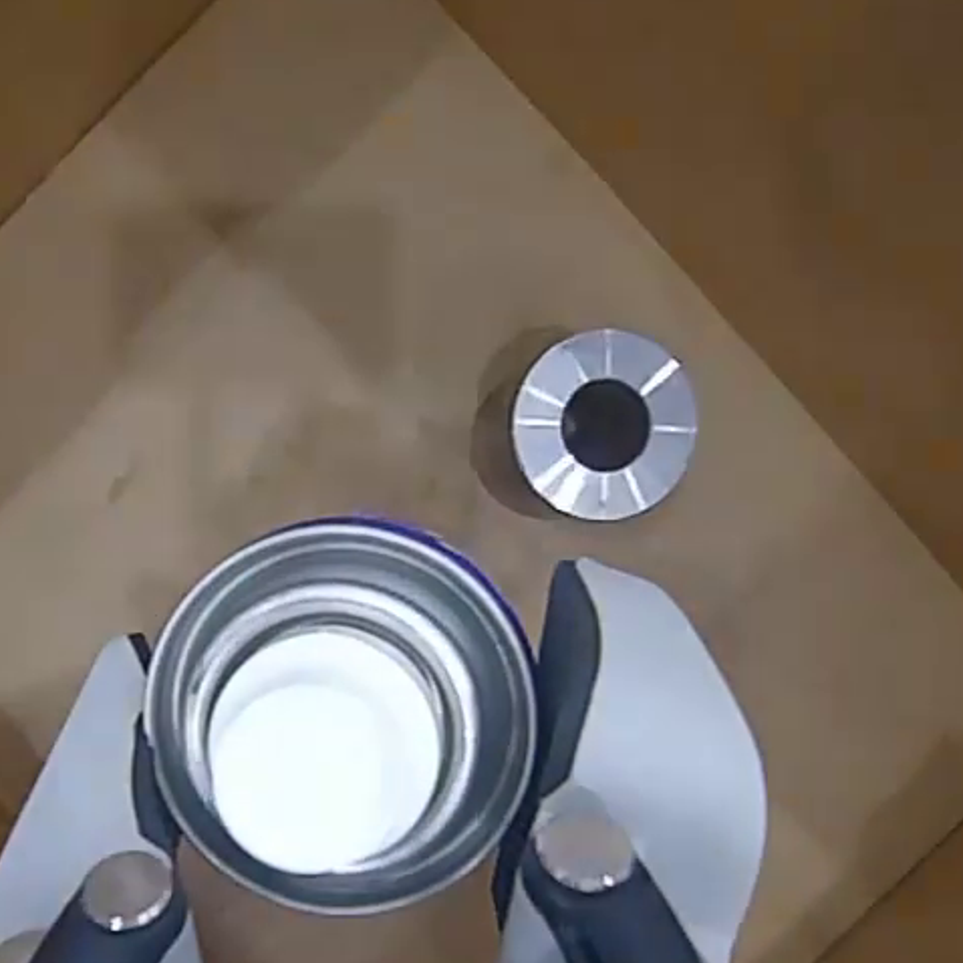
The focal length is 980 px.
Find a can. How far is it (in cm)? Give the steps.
Position in the image: (337, 692)
Edge pixels: (146, 716), (534, 716)
Apparent size = 534 − 146 = 388 px
Physical size ≈ 4.1 cm
Depth = focal length × physical size ÷ apparent size = 980 × 4.1 ÷ 388 = 10.4 cm
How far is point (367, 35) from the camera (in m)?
0.237
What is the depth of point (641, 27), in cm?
18.6
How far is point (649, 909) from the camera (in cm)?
8.3
